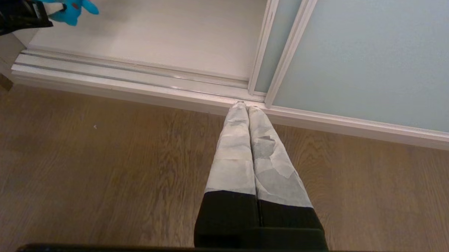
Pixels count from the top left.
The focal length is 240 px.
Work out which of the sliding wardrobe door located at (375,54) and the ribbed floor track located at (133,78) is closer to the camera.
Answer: sliding wardrobe door
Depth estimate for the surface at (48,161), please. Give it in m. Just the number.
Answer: 0.664
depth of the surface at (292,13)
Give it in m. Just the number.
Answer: 0.441
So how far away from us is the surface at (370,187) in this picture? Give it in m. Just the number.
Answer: 0.695
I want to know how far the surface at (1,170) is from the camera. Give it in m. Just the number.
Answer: 0.645
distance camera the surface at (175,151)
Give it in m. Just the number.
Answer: 0.699
